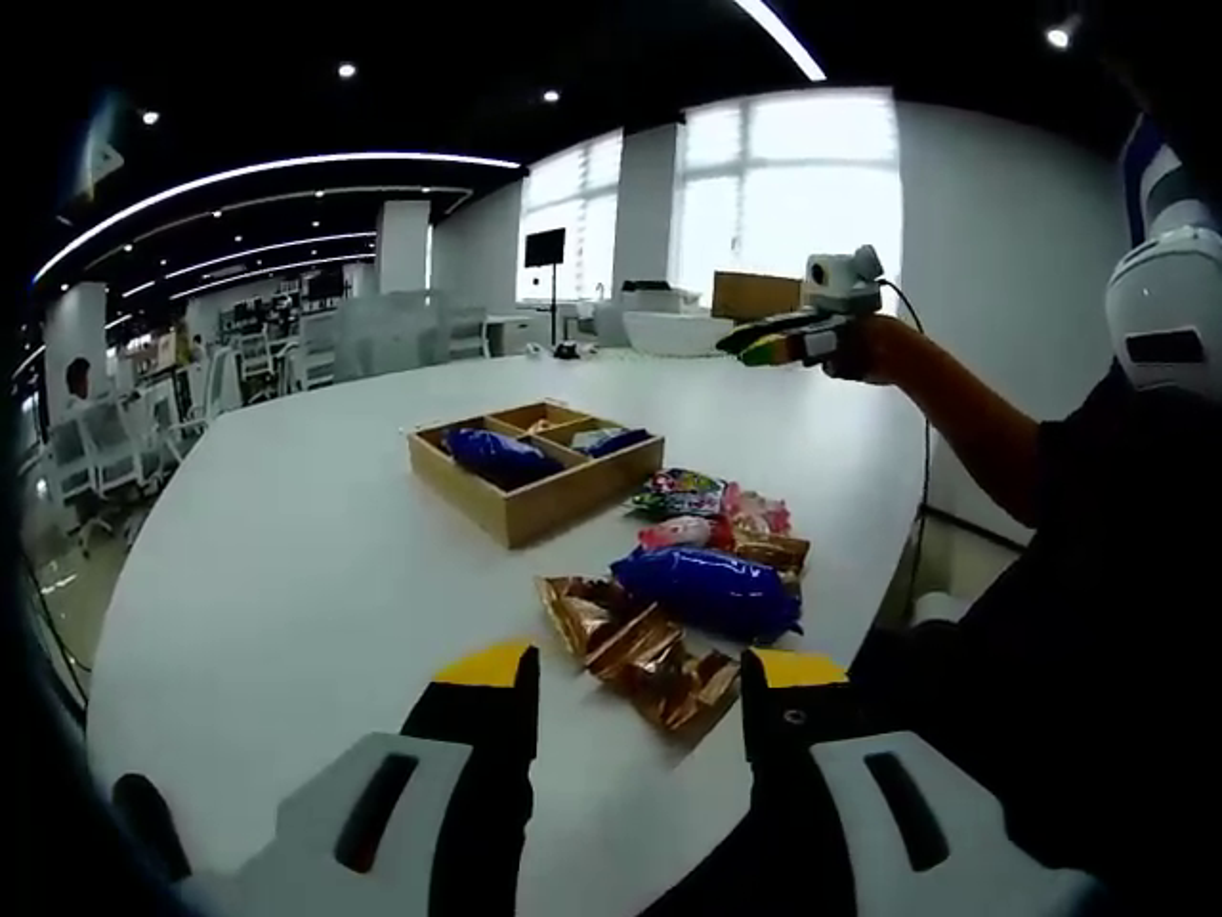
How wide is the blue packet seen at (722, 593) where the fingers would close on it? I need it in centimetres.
4.6 cm
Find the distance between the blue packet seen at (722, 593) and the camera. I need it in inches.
8.6 in
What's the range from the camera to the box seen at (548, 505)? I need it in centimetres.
31.9 cm
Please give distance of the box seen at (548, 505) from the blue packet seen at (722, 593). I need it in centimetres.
16.2 cm
